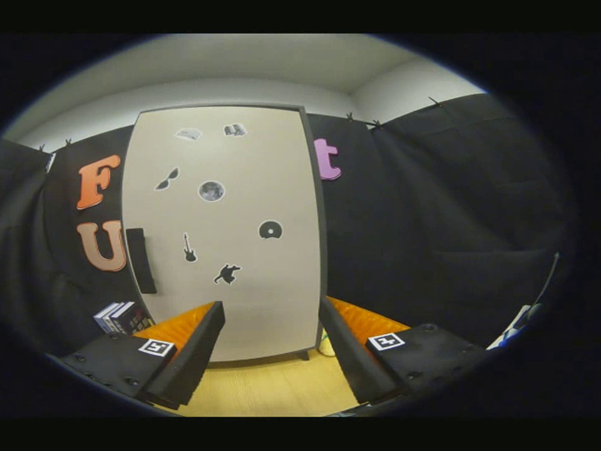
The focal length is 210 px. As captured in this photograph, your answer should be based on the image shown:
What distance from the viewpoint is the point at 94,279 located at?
62.6cm

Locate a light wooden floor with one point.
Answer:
(269, 388)

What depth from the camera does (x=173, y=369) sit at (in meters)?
0.059

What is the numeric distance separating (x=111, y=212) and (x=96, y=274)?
387 millimetres

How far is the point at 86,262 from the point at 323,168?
58.93 inches

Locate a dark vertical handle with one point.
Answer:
(141, 260)

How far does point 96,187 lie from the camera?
0.648m

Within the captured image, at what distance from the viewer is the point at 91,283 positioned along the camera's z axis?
1.990 feet

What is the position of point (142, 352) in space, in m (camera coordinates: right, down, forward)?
(-0.068, 0.062, 0.057)

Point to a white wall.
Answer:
(238, 90)

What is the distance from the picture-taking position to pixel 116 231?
0.712 m

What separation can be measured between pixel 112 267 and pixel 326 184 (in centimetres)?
127.8

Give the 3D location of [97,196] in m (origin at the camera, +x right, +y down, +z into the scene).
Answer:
(-1.071, -0.160, 0.652)

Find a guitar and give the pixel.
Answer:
[188, 251]

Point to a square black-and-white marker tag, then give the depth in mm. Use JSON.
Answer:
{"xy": [156, 347], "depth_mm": 65}

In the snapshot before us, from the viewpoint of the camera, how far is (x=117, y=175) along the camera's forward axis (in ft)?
2.343

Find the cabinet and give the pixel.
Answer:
(225, 232)

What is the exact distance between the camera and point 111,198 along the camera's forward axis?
70.0 centimetres

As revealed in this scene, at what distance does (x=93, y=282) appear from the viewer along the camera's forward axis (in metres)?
0.618

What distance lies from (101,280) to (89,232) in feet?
0.954
